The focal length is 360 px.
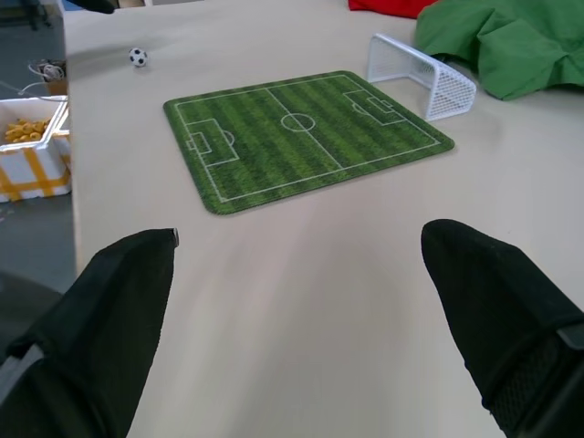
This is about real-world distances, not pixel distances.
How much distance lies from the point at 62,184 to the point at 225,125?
1.288m

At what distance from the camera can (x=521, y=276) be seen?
6.7 centimetres

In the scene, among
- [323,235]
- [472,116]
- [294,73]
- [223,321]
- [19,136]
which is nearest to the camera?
[223,321]

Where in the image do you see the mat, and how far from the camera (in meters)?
(301,132), 0.343 meters

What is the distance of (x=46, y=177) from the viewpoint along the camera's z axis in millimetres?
1321

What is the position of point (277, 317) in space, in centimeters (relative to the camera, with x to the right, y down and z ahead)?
(-0.6, 5.6, 20.0)

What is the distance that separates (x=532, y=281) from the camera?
66mm

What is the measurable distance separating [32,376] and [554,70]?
1.669 feet

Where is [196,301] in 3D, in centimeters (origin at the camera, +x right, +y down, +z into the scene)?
(-5.3, 4.9, 20.7)

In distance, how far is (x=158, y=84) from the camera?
16.73 inches

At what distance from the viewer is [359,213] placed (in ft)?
0.860

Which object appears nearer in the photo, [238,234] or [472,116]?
[238,234]

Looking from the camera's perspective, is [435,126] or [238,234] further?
[435,126]

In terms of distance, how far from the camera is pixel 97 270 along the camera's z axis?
0.070 meters

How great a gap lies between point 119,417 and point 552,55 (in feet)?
1.623

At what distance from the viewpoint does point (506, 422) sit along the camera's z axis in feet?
0.221

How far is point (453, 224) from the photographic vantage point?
92 mm

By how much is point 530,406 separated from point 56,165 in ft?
5.076
